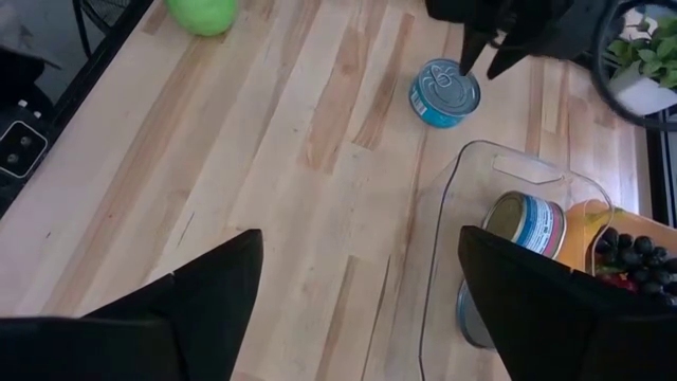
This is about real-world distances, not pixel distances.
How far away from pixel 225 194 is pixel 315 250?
4.37 inches

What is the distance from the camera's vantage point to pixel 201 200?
0.353 meters

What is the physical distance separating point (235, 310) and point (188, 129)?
0.334m

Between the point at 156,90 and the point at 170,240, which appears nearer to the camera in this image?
the point at 170,240

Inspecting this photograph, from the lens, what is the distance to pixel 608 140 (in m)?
0.508

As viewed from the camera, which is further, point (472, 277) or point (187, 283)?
point (472, 277)

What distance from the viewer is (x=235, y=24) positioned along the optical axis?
16.94 inches

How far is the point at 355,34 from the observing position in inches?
18.42

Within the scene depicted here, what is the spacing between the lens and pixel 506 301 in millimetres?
84

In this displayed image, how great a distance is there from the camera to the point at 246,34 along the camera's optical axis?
0.429 meters

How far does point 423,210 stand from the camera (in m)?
0.405

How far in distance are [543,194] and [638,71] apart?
0.881 ft

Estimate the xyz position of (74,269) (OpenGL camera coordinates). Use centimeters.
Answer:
(-23.8, -7.3, -30.9)

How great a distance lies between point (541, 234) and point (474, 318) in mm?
104

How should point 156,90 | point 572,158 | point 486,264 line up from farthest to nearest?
point 572,158
point 156,90
point 486,264

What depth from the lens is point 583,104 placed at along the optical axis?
522 millimetres

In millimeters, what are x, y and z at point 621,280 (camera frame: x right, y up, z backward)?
(320, -103, -382)

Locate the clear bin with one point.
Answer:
[508, 181]
